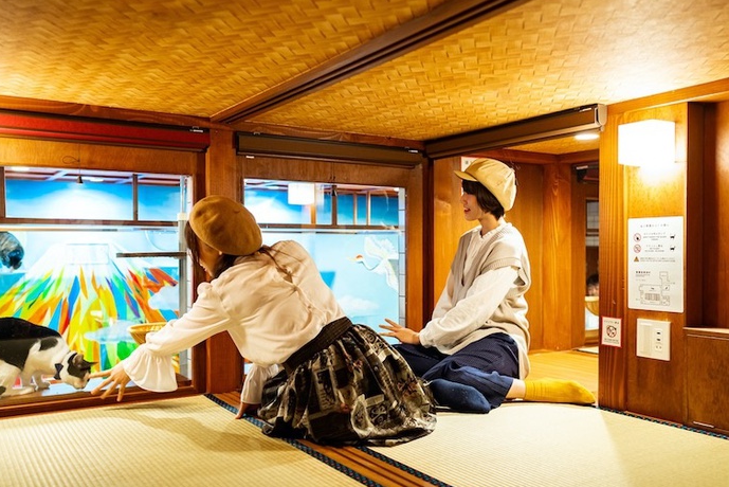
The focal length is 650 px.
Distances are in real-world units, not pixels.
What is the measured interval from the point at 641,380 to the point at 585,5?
2.12m

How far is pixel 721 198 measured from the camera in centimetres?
331

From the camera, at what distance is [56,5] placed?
213 cm

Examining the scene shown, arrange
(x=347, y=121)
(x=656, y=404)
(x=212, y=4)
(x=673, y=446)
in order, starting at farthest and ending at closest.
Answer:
(x=347, y=121), (x=656, y=404), (x=673, y=446), (x=212, y=4)

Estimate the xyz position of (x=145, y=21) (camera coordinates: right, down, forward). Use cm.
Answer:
(-77, -78, 230)

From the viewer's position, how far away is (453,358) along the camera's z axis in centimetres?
368

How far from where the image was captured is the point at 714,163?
3.32 m

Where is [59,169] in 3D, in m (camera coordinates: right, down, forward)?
(-1.65, -0.40, 3.51)

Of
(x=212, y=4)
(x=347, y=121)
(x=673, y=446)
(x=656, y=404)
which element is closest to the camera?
(x=212, y=4)

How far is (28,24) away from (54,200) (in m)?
1.40

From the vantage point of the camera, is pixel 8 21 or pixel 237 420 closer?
pixel 8 21

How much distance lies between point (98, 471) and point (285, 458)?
72 cm

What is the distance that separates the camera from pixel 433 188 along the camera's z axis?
191 inches

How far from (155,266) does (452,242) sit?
2212mm

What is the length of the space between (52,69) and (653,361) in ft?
10.6

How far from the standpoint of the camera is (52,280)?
11.4 ft

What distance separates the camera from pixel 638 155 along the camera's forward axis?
3312 mm

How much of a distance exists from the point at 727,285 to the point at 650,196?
0.58 m

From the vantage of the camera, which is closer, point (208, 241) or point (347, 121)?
point (208, 241)

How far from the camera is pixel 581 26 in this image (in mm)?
2356

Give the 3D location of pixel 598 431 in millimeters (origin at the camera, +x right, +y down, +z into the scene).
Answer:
(1115, 896, 3091)

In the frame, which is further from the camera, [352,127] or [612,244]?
[352,127]

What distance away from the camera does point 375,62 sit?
2.65 meters
